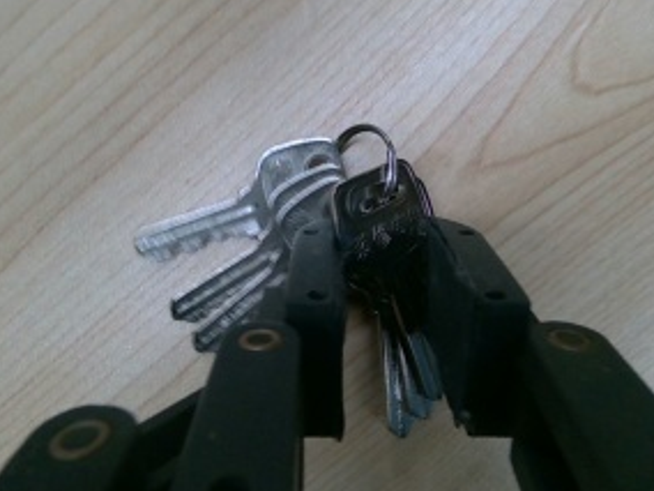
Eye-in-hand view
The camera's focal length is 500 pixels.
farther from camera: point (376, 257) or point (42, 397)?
point (42, 397)

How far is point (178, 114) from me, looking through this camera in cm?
11.8

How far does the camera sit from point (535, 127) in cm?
11.1

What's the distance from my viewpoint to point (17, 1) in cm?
12.1

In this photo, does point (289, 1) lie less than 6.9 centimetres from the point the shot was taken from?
No

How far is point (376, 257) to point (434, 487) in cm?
5.9

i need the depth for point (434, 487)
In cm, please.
11.4

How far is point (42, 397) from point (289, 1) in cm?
11.2

